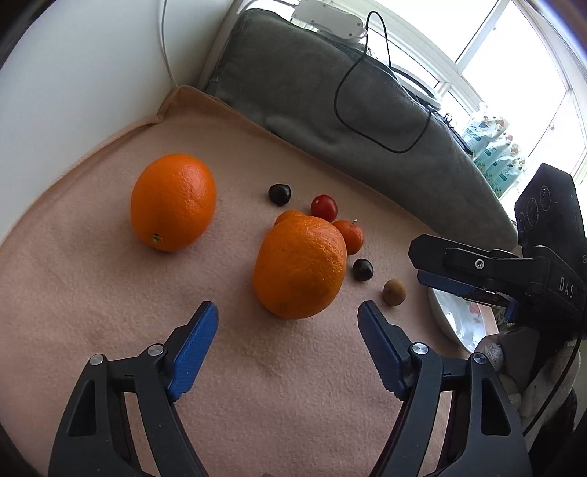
In this image, is the big orange at x=300, y=267 over 5 centimeters away from the camera? True or false? Answer: True
At what distance from the camera does the surface at x=314, y=416 appear? Answer: 11.8 centimeters
Which is further into the scene, the surface at x=306, y=327 or the surface at x=212, y=407? Answer: The surface at x=306, y=327
the camera and the surface at x=297, y=219 more than 11 centimeters apart? True or false? Answer: True
